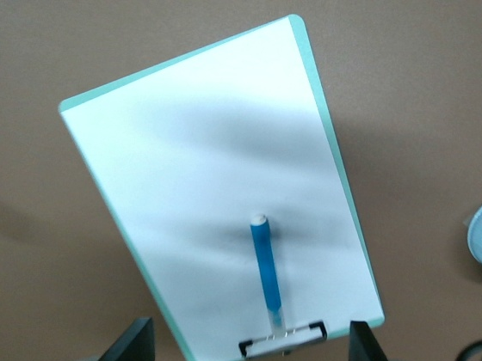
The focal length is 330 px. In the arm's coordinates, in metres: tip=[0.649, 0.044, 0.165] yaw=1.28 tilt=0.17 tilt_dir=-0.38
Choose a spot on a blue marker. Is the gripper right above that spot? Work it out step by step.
Blue marker: at (260, 223)
Going straight down, the gripper lands at: (265, 225)
Error right in the image ≈ -0.005 m
Error up in the image ≈ 0.002 m
Image right, in the arm's axes = (cos(yaw), sin(yaw)) = (cos(1.28), sin(1.28)) = (0.287, 0.958)
Image up, in the arm's axes = (-sin(yaw), cos(yaw)) = (-0.958, 0.287)
Move = error right * image right + error up * image up = -0.005 * (0.287, 0.958) + 0.002 * (-0.958, 0.287) = (-0.003, -0.004) m
Goal = tip + move = (0.649, 0.044) + (-0.003, -0.004) = (0.646, 0.040) m
Length of the move = sqrt((-0.003)^2 + (-0.004)^2) = 0.005 m
Lined up (within 0.02 m)? 0.005 < 0.02, so yes
